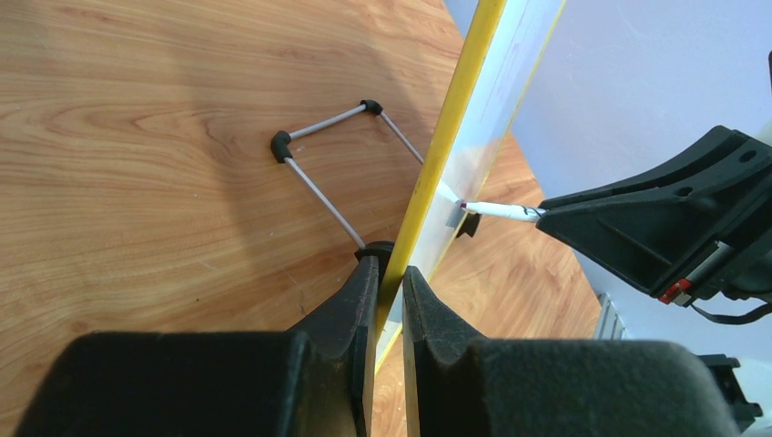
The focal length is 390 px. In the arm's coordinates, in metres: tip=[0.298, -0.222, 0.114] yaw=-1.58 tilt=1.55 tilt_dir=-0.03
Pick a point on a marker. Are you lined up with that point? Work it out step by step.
Marker: at (521, 213)
Spot straight below the gripper: (391, 271)
Offset right in the image: about 0.108 m
Offset up in the image: about 0.088 m
Image right, in the arm's axes = (cos(yaw), sin(yaw)) = (cos(-1.58), sin(-1.58)) = (-0.009, -1.000)
Image up, in the arm's axes = (-sin(yaw), cos(yaw)) = (1.000, -0.009)
Move = offset right * image right + offset up * image up = 0.108 * (-0.009, -1.000) + 0.088 * (1.000, -0.009) = (0.087, -0.109) m
Target = tip + move = (0.298, -0.222) + (0.087, -0.109) = (0.385, -0.331) m
Length of the move = sqrt(0.087^2 + (-0.109)^2) = 0.139 m
Lined up (within 0.02 m)? 0.139 >= 0.02, so no
